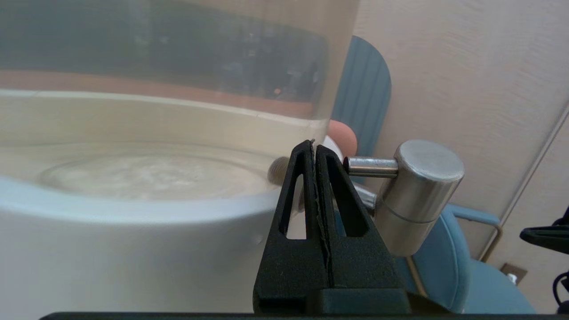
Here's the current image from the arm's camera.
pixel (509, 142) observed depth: 97.1 cm
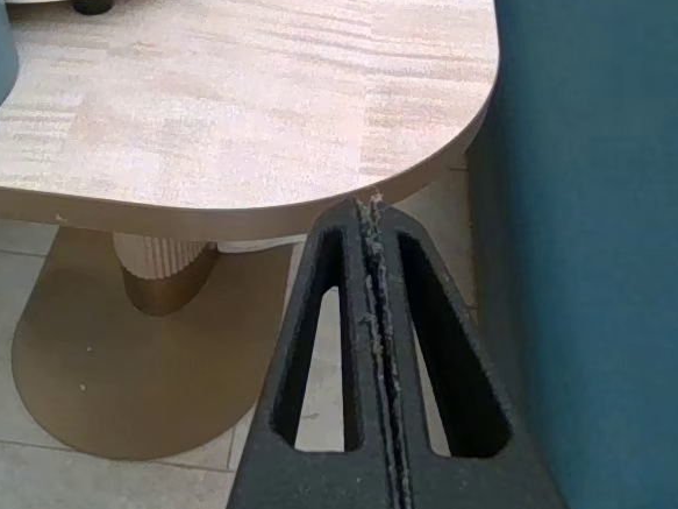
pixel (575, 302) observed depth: 60.6 cm
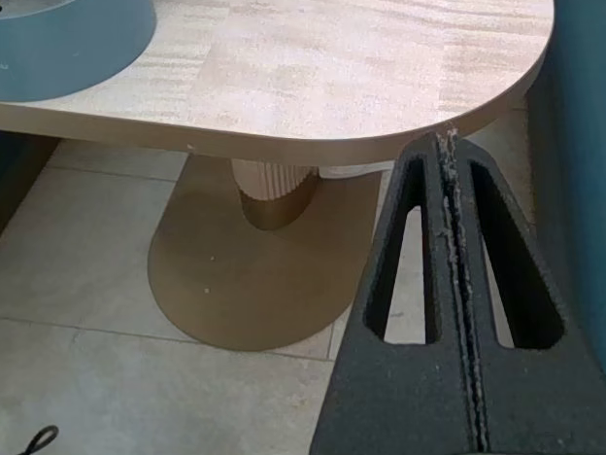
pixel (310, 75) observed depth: 32.5 cm
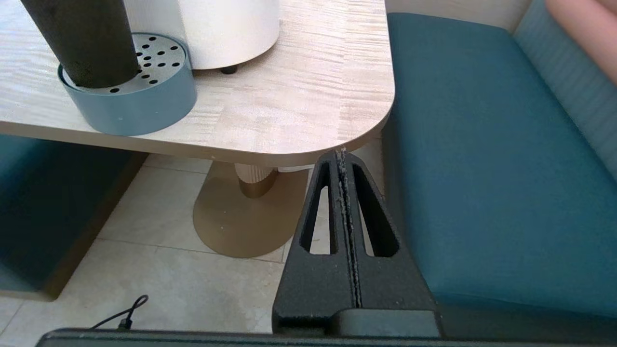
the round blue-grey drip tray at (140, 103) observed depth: 28.3 cm
